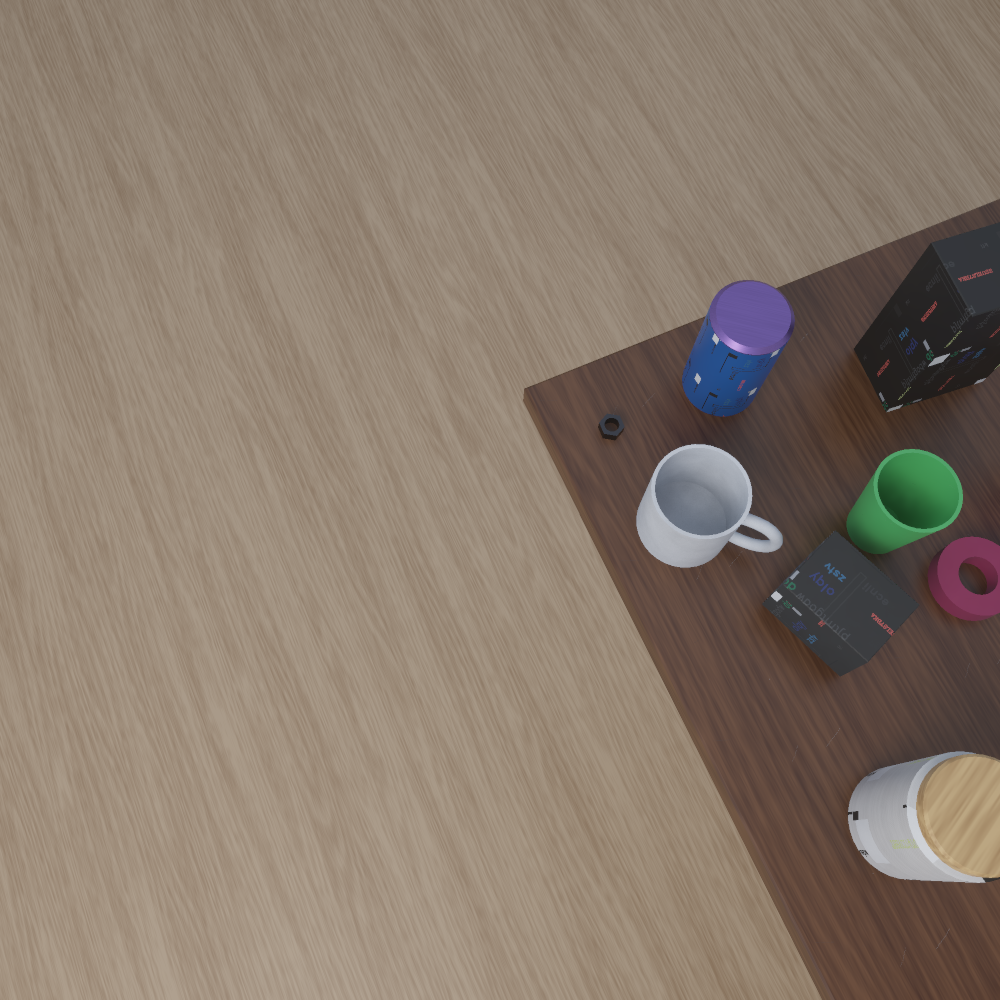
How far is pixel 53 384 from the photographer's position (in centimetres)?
186.6

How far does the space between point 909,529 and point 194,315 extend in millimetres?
1509

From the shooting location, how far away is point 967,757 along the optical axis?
653mm

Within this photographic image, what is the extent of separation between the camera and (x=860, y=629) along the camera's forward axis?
757 mm

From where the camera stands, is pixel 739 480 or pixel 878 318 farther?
pixel 878 318

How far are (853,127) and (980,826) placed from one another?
1806 mm

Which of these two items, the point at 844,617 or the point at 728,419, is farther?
the point at 728,419

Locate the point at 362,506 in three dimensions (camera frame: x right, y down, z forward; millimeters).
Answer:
(-244, 12, 1797)

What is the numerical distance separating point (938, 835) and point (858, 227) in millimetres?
1629

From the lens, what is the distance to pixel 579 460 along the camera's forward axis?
2.843ft

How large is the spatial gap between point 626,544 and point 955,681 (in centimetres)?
28.2

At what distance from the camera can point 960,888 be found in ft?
2.481

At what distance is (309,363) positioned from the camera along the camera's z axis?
74.41 inches

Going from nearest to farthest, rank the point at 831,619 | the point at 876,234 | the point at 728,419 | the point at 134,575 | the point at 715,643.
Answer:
the point at 831,619
the point at 715,643
the point at 728,419
the point at 134,575
the point at 876,234

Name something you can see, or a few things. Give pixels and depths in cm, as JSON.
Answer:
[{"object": "mug", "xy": [699, 507], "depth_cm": 85.0}]

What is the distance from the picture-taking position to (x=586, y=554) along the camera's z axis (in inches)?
69.87

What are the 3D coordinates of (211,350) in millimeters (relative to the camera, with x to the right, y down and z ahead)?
(-541, -280, 1895)

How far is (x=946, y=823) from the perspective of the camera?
639 millimetres
